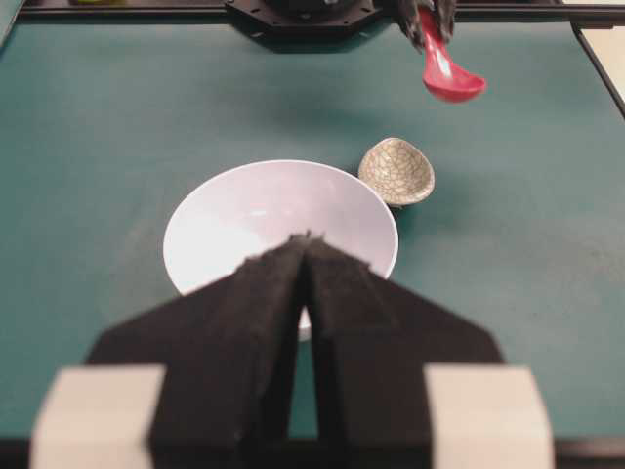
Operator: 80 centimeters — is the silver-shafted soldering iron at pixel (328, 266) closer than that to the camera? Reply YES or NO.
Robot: I can't spot any silver-shafted soldering iron.
